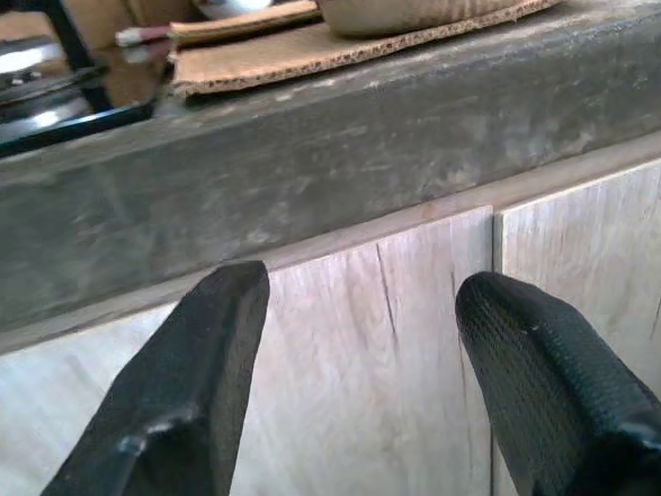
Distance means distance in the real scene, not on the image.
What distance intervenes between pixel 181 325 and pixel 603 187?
0.29m

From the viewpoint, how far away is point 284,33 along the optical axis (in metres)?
0.38

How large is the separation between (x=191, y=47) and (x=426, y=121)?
0.26 meters

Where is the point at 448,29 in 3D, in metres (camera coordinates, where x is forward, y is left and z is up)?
(0.241, -0.063, 0.116)

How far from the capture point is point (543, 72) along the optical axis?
23.4 centimetres

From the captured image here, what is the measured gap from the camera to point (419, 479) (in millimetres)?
409

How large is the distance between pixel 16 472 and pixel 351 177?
0.913 ft

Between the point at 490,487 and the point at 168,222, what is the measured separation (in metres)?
0.41

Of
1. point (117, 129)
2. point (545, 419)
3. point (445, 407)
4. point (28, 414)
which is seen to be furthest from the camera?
point (445, 407)

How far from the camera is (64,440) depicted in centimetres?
28.4

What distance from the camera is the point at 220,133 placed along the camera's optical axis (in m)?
0.21

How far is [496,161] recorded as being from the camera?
0.839 feet

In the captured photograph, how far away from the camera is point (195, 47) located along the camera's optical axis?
0.40 meters

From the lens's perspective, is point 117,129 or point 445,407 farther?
point 445,407

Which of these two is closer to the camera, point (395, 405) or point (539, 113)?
point (539, 113)

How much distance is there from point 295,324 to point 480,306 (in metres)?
0.20

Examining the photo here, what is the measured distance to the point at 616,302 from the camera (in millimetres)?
346

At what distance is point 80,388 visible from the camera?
0.874 ft

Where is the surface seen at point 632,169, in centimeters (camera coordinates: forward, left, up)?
(28.1, -18.7, 4.9)

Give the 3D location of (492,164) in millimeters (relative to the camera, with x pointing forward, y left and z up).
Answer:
(256, -91, 47)

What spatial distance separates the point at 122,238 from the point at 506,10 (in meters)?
0.24

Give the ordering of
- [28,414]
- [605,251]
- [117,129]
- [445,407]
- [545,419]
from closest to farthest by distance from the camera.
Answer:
1. [545,419]
2. [117,129]
3. [28,414]
4. [605,251]
5. [445,407]

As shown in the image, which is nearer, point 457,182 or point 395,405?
point 457,182
